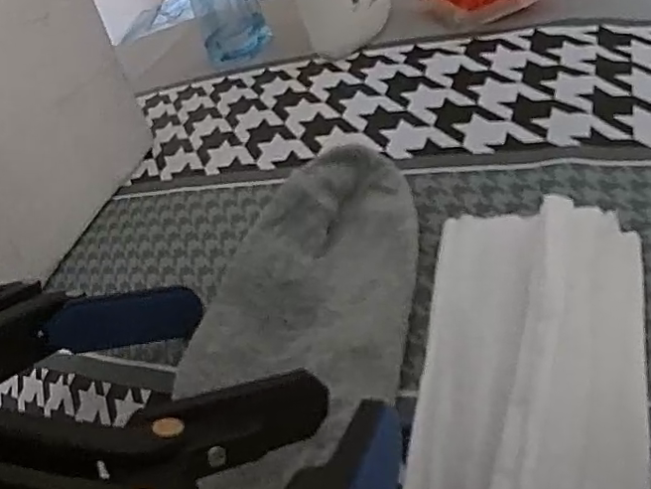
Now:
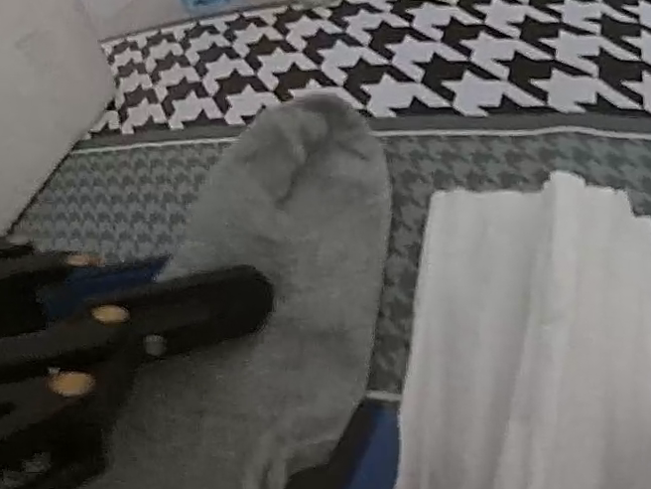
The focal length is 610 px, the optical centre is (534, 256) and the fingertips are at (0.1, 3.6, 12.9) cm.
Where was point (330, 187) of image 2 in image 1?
[363, 223]
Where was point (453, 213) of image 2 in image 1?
[461, 237]
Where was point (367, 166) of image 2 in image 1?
[396, 199]
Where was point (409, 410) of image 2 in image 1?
[424, 403]
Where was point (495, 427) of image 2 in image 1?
[497, 412]
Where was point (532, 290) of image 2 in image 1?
[529, 297]
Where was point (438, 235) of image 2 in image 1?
[448, 256]
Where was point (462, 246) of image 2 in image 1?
[469, 265]
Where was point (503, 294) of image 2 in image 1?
[504, 302]
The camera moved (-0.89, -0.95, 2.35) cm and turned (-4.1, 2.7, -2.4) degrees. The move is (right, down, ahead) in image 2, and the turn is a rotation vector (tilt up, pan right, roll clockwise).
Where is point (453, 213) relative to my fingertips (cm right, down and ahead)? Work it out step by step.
In image 1: (461, 237)
Lens distortion: small
Corrected for the turn = (461, 237) rotated by (4.1, -2.7, 2.4) degrees = (433, 189)
Disparity in y = 189 − 213 = -24 px
Pixels from centre = 189 − 256 = -67 px
Depth = (focal length × move down − pixels from centre × move ahead) / disparity = (610 × (-0.95) − (-67) × 2.35) / (-24) = (-579.5 − (-157.45)) / (-24) = -422.05 / (-24) = 17.6 cm
Right of the camera = (x − centre x) × depth / focal length = (453 − 534) × 17.6 / 610 = -2.3 cm
Down from the camera = (y − centre y) × depth / focal length = (213 − 256) × 17.6 / 610 = -1.2 cm
From the fingertips = (right, down, depth) − fingertips = (-2.3, -1.2, 17.6) − (0.1, 3.6, 12.9) = (-2.4, -4.8, 4.7) cm
Between the fingers? no
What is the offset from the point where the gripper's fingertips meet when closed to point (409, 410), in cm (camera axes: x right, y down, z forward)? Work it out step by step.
In image 1: (424, 403)
Lens distortion: small
Corrected for the turn = (424, 403) rotated by (4.1, -2.7, 2.4) degrees = (391, 353)
Disparity in y = 353 − 410 = -57 px
Pixels from centre = 353 − 256 = 97 px
Depth = (focal length × move down − pixels from centre × move ahead) / disparity = (610 × (-0.95) − 97 × 2.35) / (-57) = (-579.5 − 227.95) / (-57) = -807.45 / (-57) = 14.2 cm
Right of the camera = (x − centre x) × depth / focal length = (409 − 534) × 14.2 / 610 = -2.9 cm
Down from the camera = (y − centre y) × depth / focal length = (410 − 256) × 14.2 / 610 = 3.6 cm
From the fingertips = (right, down, depth) − fingertips = (-2.9, 3.6, 14.2) − (0.1, 3.6, 12.9) = (-3.0, 0.0, 1.3) cm
Between the fingers? maybe
